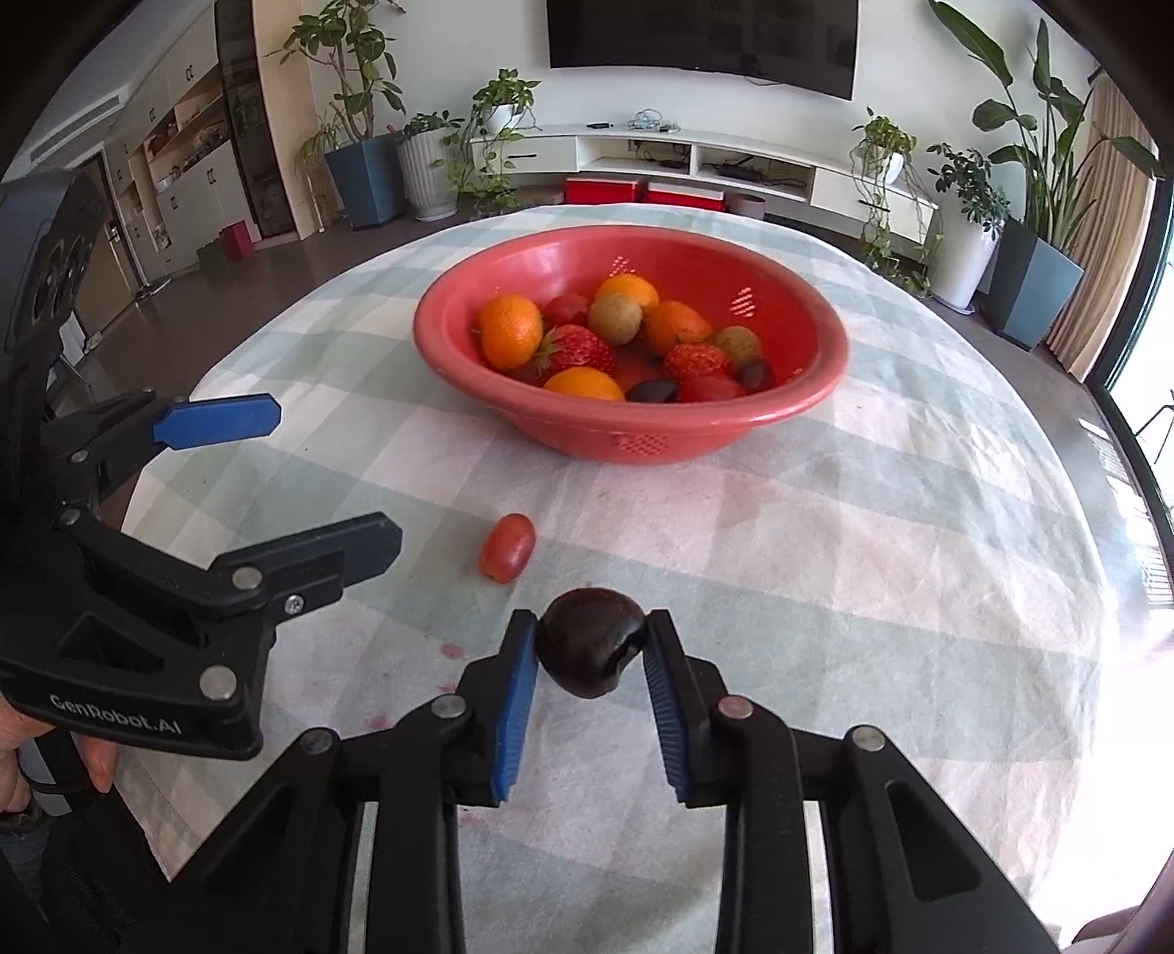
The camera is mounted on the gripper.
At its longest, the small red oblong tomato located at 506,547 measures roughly 27 millimeters.
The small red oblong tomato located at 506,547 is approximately 17 millimeters in width.
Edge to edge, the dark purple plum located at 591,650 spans 25 millimeters.
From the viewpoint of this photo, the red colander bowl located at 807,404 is 134 millimeters away.
